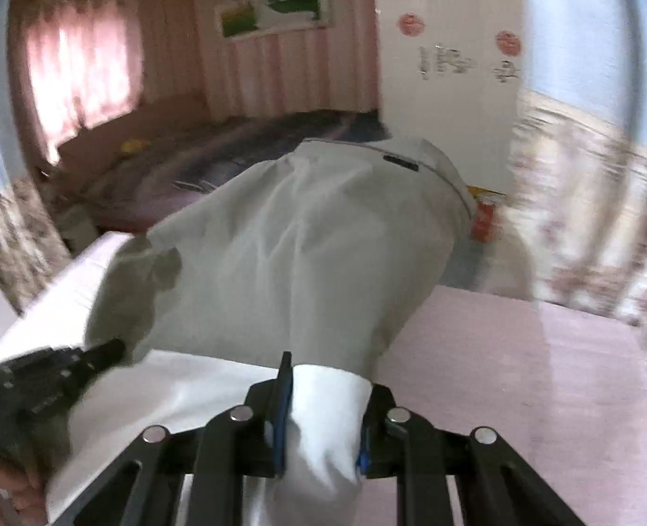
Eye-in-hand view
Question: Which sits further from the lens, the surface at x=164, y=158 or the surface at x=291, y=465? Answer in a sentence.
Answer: My answer is the surface at x=164, y=158.

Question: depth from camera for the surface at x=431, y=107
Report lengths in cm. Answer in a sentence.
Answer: It's about 203.9 centimetres away.

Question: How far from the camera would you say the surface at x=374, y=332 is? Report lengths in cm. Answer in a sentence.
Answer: I'd estimate 11.1 centimetres.

